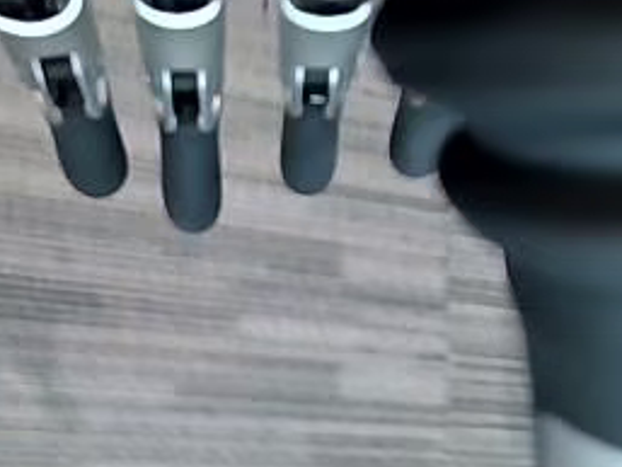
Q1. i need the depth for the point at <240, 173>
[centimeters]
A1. roughly 64.0cm

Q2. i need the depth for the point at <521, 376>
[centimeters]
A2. roughly 70.9cm

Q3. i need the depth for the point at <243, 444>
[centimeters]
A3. roughly 58.3cm

